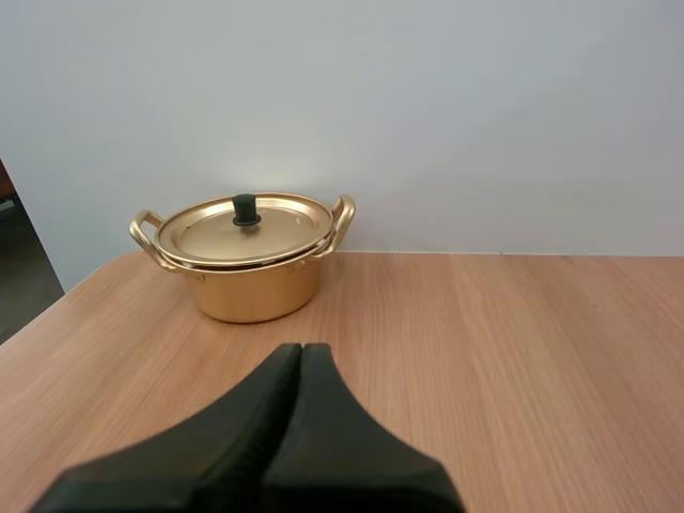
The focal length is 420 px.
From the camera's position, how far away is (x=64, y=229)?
52.6cm

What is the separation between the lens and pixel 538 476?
24.0cm

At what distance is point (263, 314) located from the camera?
1.228 feet

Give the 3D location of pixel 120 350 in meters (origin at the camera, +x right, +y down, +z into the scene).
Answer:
(-0.197, 0.081, 0.355)

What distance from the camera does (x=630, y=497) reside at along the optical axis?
22.7cm

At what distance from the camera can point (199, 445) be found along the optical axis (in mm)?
63

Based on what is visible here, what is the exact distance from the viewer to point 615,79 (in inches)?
15.49

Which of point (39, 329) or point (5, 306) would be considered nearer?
point (39, 329)

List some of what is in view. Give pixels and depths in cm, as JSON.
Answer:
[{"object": "gold pot", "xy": [251, 268], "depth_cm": 33.8}]

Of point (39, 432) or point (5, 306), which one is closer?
point (39, 432)

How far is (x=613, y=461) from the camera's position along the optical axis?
0.25 m

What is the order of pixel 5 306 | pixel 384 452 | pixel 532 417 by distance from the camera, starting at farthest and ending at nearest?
1. pixel 5 306
2. pixel 532 417
3. pixel 384 452

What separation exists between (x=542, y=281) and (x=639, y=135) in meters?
0.17

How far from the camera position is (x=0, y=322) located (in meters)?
1.42

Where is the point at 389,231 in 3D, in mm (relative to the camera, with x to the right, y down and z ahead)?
(47, -28, 490)

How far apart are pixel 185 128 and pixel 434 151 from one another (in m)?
0.27

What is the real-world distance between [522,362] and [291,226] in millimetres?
233

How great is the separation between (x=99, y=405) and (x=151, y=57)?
1.101 feet
